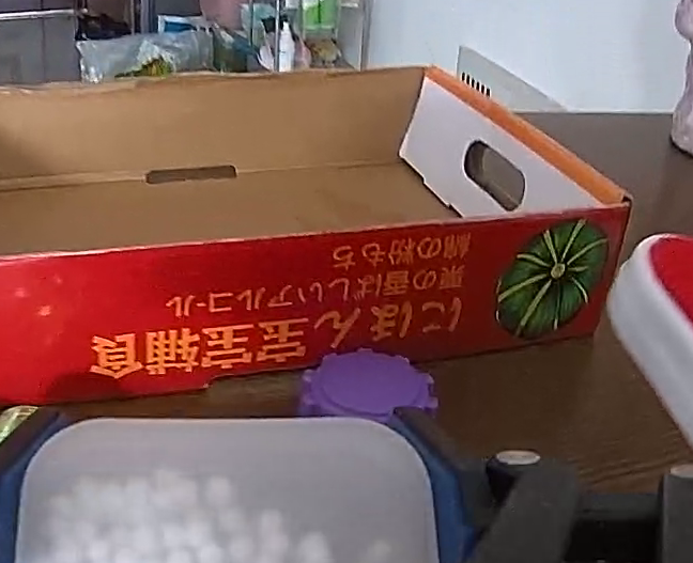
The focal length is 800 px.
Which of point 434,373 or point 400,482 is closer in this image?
point 400,482

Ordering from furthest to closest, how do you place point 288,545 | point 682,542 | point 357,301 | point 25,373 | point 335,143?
point 335,143 → point 357,301 → point 25,373 → point 288,545 → point 682,542

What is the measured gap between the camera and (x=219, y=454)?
0.113 meters

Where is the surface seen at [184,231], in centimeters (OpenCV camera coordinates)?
(-9.0, -2.8, 44.1)

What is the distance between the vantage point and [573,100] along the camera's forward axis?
1.229m

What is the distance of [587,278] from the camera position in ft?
1.167

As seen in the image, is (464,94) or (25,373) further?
(464,94)

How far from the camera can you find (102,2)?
393.0cm

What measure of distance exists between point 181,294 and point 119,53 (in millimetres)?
2550

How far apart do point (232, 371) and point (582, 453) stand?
0.144 m

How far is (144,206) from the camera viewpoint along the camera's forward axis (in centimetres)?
46.2

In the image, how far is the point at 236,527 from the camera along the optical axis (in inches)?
4.16

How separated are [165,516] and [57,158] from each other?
0.408 meters

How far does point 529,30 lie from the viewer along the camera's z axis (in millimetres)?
1325

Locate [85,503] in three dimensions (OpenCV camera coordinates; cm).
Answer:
(-3.5, 3.1, 10.3)

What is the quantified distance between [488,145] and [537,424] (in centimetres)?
19.3

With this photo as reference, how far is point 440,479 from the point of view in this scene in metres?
0.114

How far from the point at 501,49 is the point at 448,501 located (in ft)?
4.692

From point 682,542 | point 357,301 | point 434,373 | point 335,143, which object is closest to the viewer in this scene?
point 682,542

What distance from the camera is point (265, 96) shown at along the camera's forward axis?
1.628ft

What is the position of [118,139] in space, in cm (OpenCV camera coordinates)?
(-14.0, -8.8, 47.5)

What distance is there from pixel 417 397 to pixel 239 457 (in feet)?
0.639
